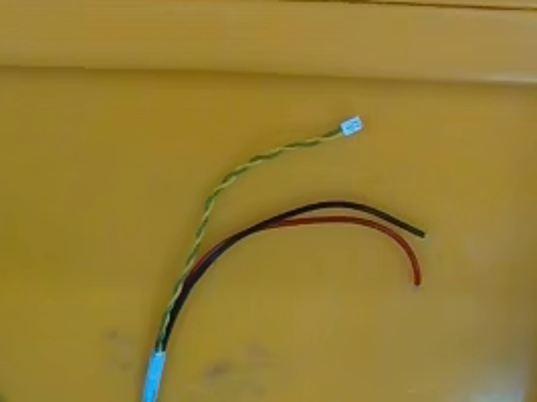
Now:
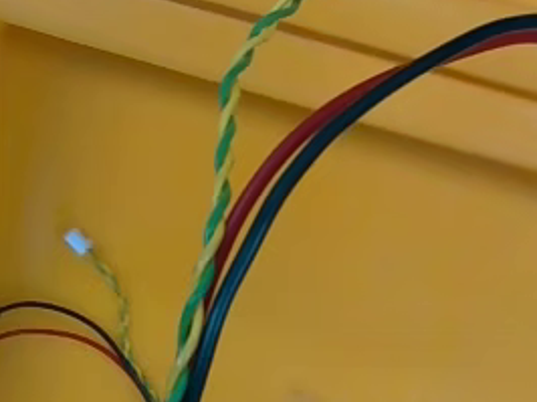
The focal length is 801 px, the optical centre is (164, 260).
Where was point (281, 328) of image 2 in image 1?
[75, 277]
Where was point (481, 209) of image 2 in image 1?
[230, 106]
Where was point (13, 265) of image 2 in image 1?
out of view
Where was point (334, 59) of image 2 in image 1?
out of view
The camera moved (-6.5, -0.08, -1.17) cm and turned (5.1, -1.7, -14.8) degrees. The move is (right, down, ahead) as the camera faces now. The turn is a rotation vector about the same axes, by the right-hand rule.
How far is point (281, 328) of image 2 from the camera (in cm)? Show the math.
In image 1: (75, 277)
Lens distortion: small
Without the rotation = (75, 277) rotated by (-5.1, 1.7, 14.8) degrees = (88, 327)
Disparity in x = 88 - 281 = -193 px
Pixels from centre = 88 - 164 = -76 px
Depth = (focal length * move right - pixels from centre * move ahead) / disparity = (801 * (-6.5) - (-76) * (-1.17)) / (-193) = (-5206.5 - 88.92) / (-193) = -5295.42 / (-193) = 27.4 cm
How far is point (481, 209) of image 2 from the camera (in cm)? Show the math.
In image 1: (230, 106)
Lens distortion: small
Without the rotation = (230, 106) rotated by (-5.1, 1.7, 14.8) degrees = (281, 202)
Disparity in x = 281 - 481 = -200 px
Pixels from centre = 281 - 164 = 117 px
Depth = (focal length * move right - pixels from centre * move ahead) / disparity = (801 * (-6.5) - 117 * (-1.17)) / (-200) = (-5206.5 - (-136.89)) / (-200) = -5069.61 / (-200) = 25.3 cm
